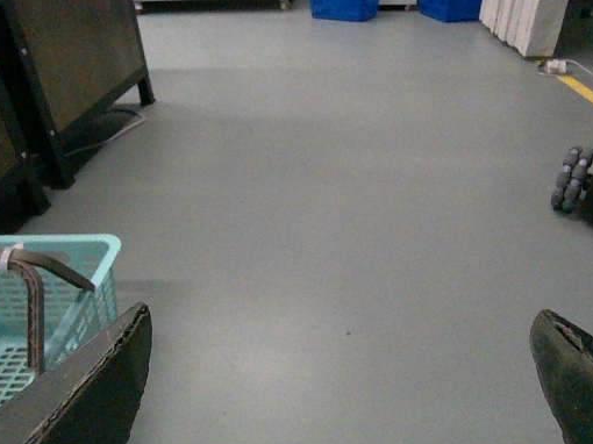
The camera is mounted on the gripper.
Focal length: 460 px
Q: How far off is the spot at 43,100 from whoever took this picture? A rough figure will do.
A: 117 cm.
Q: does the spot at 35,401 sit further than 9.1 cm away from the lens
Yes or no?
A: No.
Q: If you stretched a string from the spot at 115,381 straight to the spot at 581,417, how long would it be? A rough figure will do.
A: 8 cm.
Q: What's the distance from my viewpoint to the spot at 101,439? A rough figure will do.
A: 8 cm.
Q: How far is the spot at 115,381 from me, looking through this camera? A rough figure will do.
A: 8 cm.
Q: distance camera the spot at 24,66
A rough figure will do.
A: 109 cm.
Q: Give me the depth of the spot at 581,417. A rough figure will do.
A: 8 cm.
